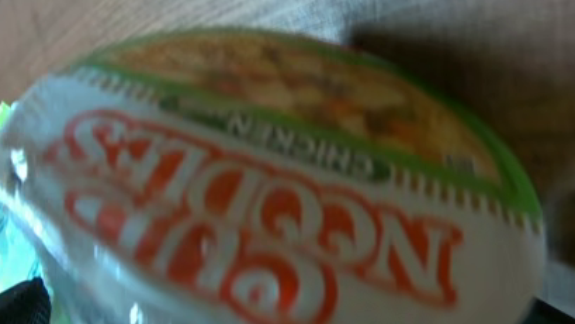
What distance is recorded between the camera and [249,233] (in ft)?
0.224

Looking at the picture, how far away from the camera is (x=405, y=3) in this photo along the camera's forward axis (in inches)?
4.56

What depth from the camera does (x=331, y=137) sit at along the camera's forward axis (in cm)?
8.1

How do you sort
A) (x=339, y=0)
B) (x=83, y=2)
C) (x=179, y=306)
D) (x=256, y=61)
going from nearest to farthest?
(x=179, y=306) → (x=256, y=61) → (x=339, y=0) → (x=83, y=2)

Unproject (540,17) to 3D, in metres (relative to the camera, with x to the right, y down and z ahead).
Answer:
(0.053, -0.031, 0.096)

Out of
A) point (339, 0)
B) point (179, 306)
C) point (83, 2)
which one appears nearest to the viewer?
point (179, 306)

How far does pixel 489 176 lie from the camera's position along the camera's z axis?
0.086m

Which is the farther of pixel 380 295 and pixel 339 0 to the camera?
pixel 339 0

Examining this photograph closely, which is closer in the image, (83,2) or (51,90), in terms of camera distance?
(51,90)

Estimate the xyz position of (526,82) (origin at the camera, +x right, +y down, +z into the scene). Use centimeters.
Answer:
(5.2, -1.8, 10.1)

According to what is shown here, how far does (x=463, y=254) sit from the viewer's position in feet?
0.244

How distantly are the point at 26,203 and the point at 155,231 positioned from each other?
0.074 ft

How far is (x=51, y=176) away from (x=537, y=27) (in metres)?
0.100

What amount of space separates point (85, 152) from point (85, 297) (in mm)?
23

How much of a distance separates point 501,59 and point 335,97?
44 millimetres

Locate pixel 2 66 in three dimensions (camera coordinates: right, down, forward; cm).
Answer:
(-23.8, -7.9, 36.4)

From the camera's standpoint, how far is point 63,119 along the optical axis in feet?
0.253

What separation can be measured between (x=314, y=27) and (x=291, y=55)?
4.6 centimetres

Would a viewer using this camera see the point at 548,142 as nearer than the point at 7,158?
No

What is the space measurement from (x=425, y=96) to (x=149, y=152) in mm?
59

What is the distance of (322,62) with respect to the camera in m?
0.097

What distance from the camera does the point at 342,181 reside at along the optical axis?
76 millimetres

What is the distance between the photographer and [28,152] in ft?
0.242
